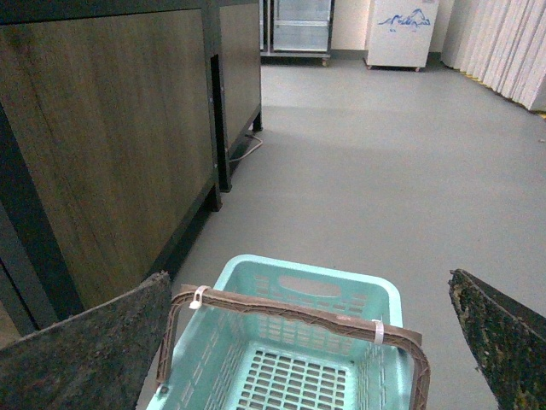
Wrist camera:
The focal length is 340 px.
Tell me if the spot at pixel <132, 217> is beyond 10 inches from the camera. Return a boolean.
true
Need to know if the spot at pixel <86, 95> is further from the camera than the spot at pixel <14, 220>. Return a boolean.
true
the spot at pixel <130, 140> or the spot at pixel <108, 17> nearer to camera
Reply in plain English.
When the spot at pixel <130, 140> and the spot at pixel <108, 17> are compared by distance to the camera, the closer is the spot at pixel <108, 17>.
